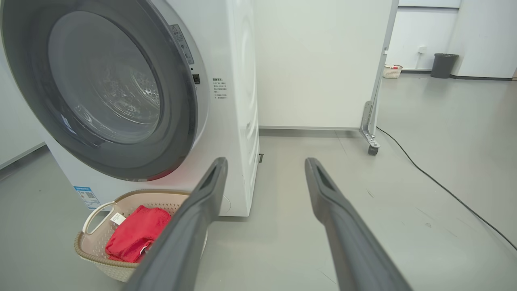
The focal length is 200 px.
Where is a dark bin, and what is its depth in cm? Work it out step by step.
Position in the image: (443, 66)
Edge pixels: (433, 63), (453, 67)
Size in pixels = sqrt((453 - 433)**2 + (67 - 63)**2) = 20 px
Real size ~ 25.8 cm
Depth = focal length * real size / size in pixels = 200 * 25.8 / 20 = 258.0 cm
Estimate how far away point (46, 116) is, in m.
0.458
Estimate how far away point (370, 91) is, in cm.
95.7
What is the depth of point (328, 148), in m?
1.053
